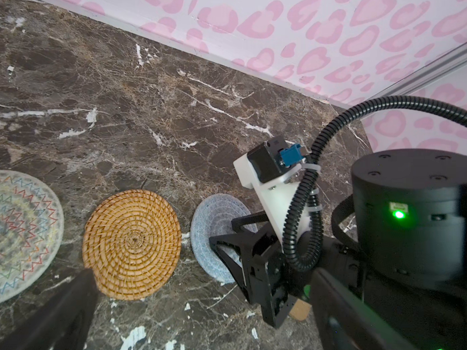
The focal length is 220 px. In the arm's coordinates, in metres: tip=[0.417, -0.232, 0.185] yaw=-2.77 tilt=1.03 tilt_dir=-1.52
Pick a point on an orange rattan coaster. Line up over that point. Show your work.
Orange rattan coaster: at (132, 229)
Where the gripper would land: (119, 282)
Offset right in the image: about 0.006 m
Offset up in the image: about 0.048 m
Image right, in the arm's axes = (cos(yaw), sin(yaw)) = (cos(-2.77), sin(-2.77)) = (-0.932, -0.363)
Image up, in the arm's axes = (-sin(yaw), cos(yaw)) = (0.363, -0.932)
Move = offset right * image right + offset up * image up = 0.006 * (-0.932, -0.363) + 0.048 * (0.363, -0.932) = (0.012, -0.047) m
New position = tip + move = (0.417, -0.232) + (0.012, -0.047) = (0.429, -0.279) m
Distance to move = sqrt(0.012^2 + (-0.047)^2) = 0.049 m
Lined up before the move (within 0.02 m)? 0.049 >= 0.02, so no
